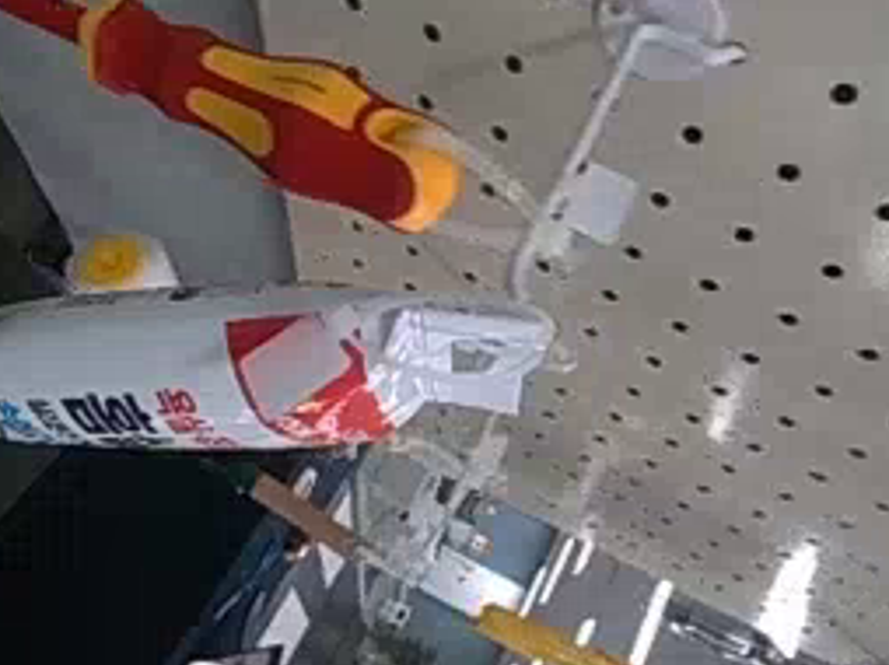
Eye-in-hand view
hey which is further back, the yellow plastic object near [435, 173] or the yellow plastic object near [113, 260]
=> yellow plastic object near [113, 260]
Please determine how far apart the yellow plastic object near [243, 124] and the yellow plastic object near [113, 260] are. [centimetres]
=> 17
